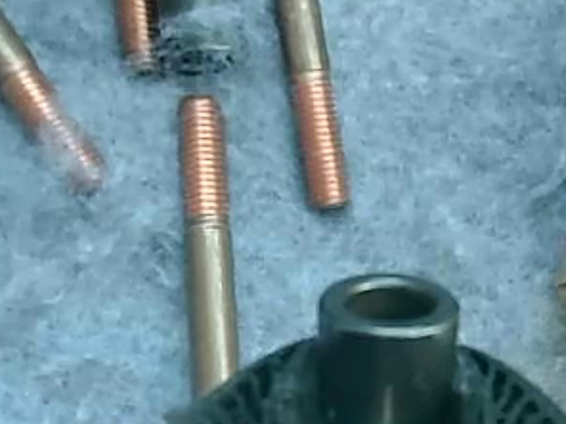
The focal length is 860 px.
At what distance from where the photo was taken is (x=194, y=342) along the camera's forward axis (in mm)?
183

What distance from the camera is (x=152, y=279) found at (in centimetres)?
19.0

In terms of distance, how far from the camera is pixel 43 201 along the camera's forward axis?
19.3 cm

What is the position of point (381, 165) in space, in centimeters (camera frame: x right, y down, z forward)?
(2.2, -1.0, 19.2)

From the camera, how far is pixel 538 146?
0.19 meters

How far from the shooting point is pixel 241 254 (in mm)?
190

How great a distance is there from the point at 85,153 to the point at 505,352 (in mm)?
100

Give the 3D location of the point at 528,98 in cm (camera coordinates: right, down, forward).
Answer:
(5.6, -2.6, 19.3)

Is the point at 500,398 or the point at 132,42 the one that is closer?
the point at 500,398

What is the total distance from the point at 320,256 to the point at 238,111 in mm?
37

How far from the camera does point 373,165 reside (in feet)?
0.63

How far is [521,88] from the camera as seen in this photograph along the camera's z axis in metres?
0.19

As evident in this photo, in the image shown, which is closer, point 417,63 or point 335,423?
point 335,423

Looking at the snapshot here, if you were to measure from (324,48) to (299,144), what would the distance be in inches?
0.85

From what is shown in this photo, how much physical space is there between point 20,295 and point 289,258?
0.06 m

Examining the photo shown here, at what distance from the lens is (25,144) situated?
0.20m

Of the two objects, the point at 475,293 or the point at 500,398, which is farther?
the point at 475,293

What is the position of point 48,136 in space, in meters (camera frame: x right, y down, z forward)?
(-0.048, -0.016, 0.190)

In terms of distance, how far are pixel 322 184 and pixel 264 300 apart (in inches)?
1.10

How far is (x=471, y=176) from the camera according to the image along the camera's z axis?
0.626ft

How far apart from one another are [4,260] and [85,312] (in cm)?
2.0
